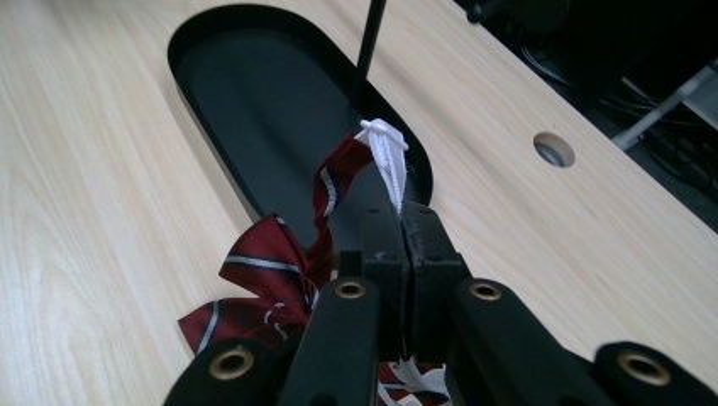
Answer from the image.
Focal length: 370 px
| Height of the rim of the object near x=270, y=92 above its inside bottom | 1.0 inches |
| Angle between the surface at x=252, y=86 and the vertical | 89° |
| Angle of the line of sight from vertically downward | 33° |
